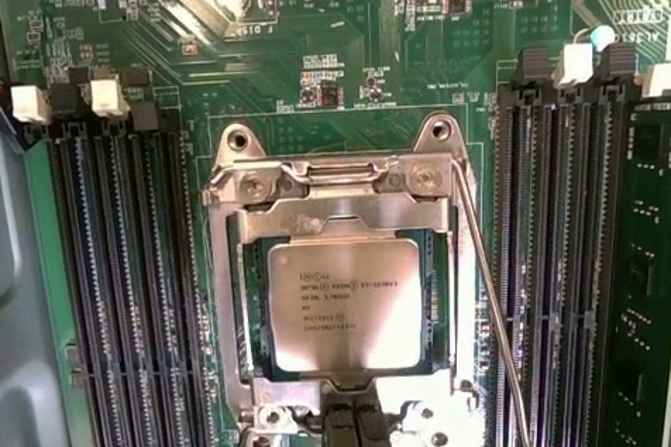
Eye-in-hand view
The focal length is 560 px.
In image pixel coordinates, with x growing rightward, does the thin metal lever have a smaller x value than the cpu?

no

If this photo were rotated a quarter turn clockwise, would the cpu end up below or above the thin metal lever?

above

